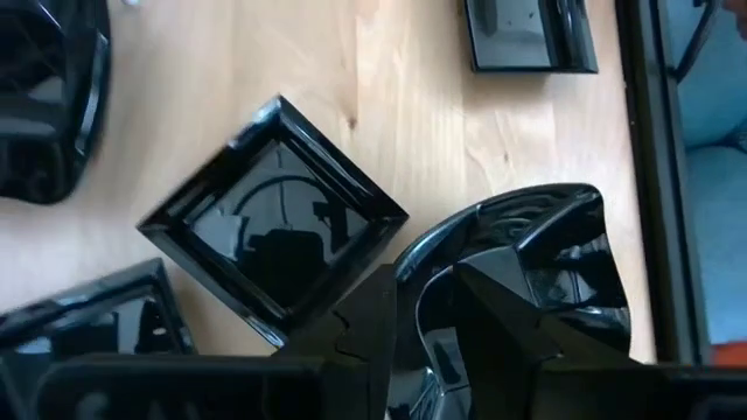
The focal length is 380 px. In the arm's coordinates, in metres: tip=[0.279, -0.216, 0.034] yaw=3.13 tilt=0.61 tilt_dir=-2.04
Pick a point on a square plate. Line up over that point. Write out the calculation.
Square plate: at (274, 228)
Going straight down, the gripper lands at: (402, 280)
Gap right in the picture ≈ -0.038 m
Gap up in the picture ≈ 0.019 m
Picture right, in the arm's axes = (cos(yaw), sin(yaw)) = (cos(3.13), sin(3.13)) = (-1.000, 0.012)
Picture up, in the arm's axes = (-sin(yaw), cos(yaw)) = (-0.012, -1.000)
Move = gap right × picture right + gap up × picture up = -0.038 × (-1.000, 0.012) + 0.019 × (-0.012, -1.000) = (0.038, -0.019) m
New position = tip + move = (0.279, -0.216) + (0.038, -0.019) = (0.317, -0.235) m
Distance to move = √(0.038² + (-0.019)²) = 0.042 m
Lined up already (within 0.02 m)? 0.042 ≥ 0.02, so no
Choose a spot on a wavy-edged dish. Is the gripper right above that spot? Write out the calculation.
Wavy-edged dish: at (531, 263)
Going straight down, the gripper lands at: (402, 280)
Gap right in the picture ≈ 0.044 m
Gap up in the picture ≈ 0.006 m
Picture right, in the arm's axes = (cos(yaw), sin(yaw)) = (cos(3.13), sin(3.13)) = (-1.000, 0.012)
Picture up, in the arm's axes = (-sin(yaw), cos(yaw)) = (-0.012, -1.000)
Move = gap right × picture right + gap up × picture up = 0.044 × (-1.000, 0.012) + 0.006 × (-0.012, -1.000) = (-0.044, -0.005) m
New position = tip + move = (0.279, -0.216) + (-0.044, -0.005) = (0.235, -0.221) m
Distance to move = √((-0.044)² + (-0.005)²) = 0.044 m
Lined up (within 0.02 m)? 0.044 ≥ 0.02, so no
